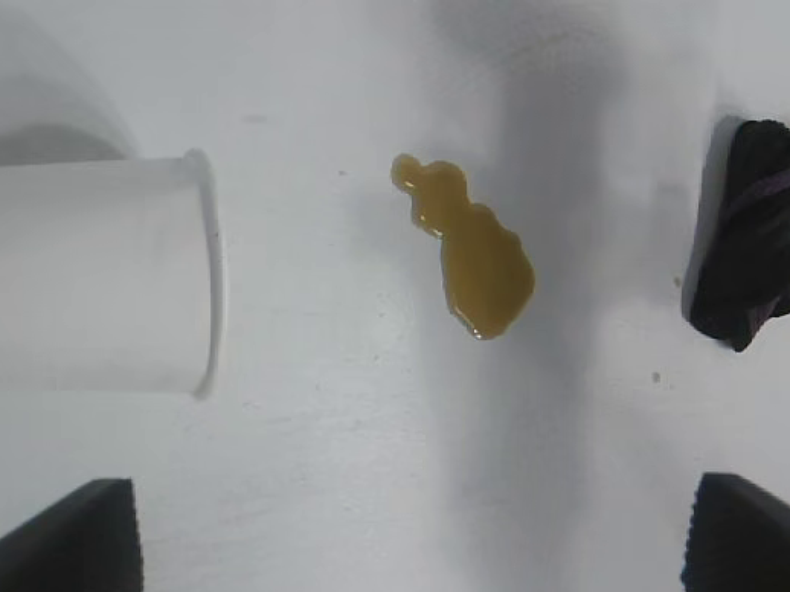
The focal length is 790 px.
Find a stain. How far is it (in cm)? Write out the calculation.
Location: (490, 278)
Edge pixels: (435, 161), (507, 326)
Apparent span = √((507 - 435)² + (326 - 161)²) = 180 px
Physical span ≈ 7.4 cm
Distance = focal length × physical span / apparent span = 790 × 7.4 / 180 = 32.5 cm
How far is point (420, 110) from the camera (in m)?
0.291
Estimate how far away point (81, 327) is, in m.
0.236
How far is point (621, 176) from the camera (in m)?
0.355
